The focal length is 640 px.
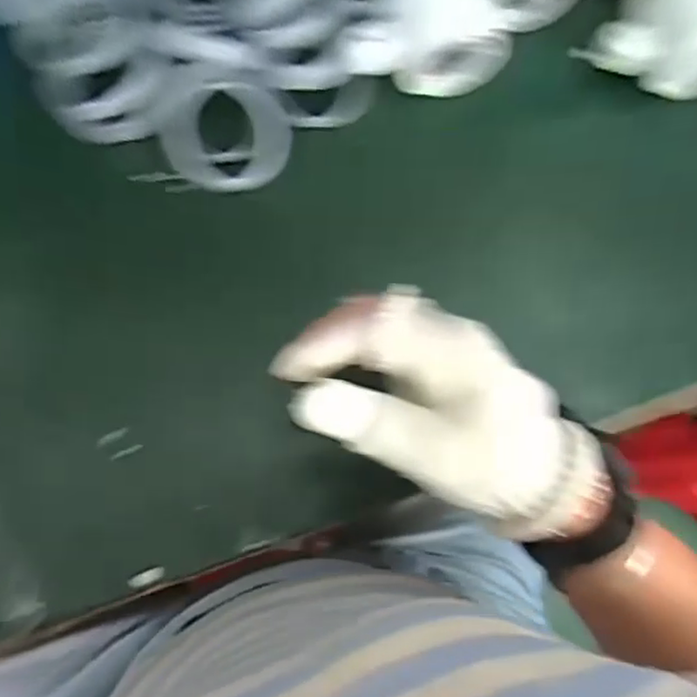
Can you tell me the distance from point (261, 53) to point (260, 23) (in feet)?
0.052

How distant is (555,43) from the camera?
0.485 meters

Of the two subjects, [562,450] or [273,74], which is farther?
[273,74]

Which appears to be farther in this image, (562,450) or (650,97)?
(650,97)

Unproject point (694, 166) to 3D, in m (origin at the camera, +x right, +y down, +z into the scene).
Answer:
(0.227, -0.113, 0.430)

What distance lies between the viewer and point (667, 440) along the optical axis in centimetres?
105.9

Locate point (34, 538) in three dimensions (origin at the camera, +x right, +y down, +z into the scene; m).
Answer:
(-0.177, 0.111, 0.366)

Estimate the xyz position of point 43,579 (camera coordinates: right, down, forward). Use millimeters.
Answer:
(-172, 134, 360)

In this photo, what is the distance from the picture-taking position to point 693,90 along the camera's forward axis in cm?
43.7

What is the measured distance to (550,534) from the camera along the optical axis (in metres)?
0.282

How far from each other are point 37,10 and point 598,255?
38.2 centimetres

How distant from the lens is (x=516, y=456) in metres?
0.273

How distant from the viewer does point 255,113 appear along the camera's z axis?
0.410 metres

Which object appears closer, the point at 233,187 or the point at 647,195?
the point at 233,187

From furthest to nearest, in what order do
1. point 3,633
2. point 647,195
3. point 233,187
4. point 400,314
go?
1. point 647,195
2. point 233,187
3. point 3,633
4. point 400,314

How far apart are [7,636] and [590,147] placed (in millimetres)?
486

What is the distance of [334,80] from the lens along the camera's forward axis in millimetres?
425

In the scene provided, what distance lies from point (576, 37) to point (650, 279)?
173 mm

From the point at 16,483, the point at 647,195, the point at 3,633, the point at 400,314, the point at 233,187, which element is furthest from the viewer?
the point at 647,195

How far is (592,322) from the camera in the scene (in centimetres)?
48.7

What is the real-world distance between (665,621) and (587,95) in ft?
1.173

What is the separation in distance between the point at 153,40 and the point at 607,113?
296mm

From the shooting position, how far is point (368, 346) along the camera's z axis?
28.0 centimetres
